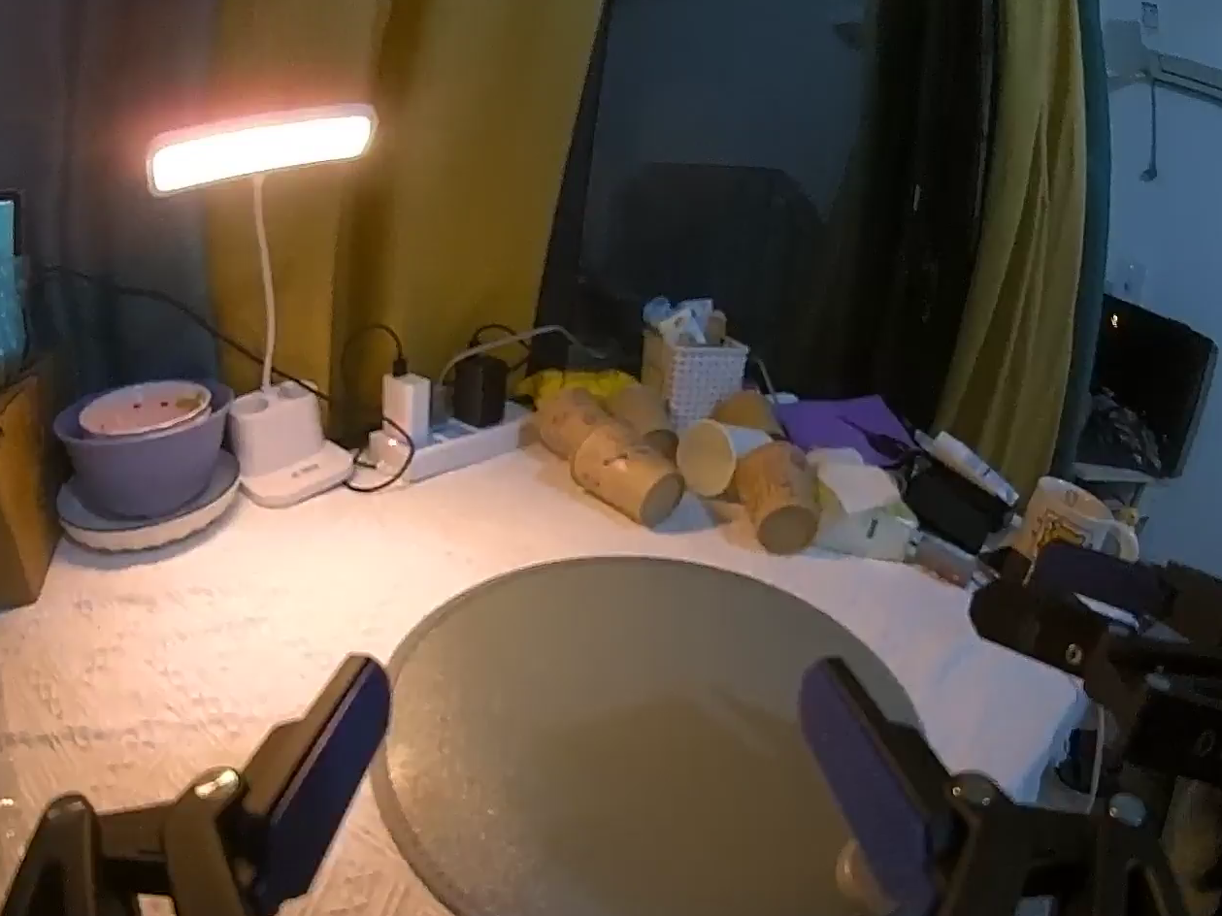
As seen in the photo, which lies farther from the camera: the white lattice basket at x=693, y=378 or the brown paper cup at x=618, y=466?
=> the white lattice basket
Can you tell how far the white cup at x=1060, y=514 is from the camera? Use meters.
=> It's 0.446 m away.
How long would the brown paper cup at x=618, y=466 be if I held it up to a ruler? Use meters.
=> 0.095 m end to end.
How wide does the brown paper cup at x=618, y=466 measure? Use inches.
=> Maybe 2.3 in.
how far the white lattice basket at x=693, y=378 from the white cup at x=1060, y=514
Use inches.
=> My estimate is 16.7 in.
